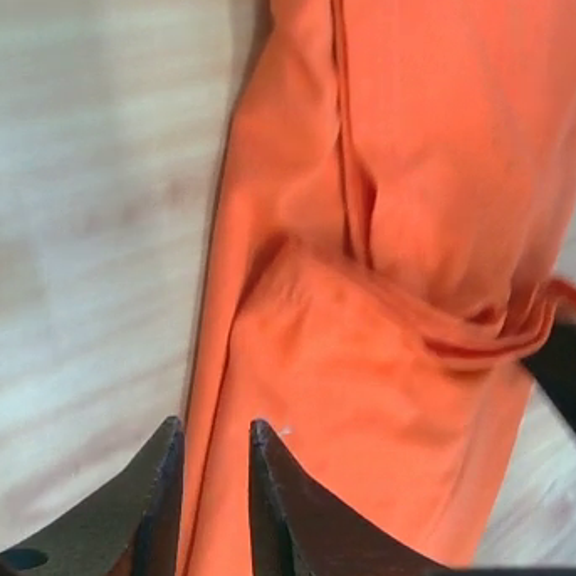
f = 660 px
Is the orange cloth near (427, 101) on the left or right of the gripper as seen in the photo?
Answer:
Right
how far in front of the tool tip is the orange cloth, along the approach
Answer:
129 millimetres
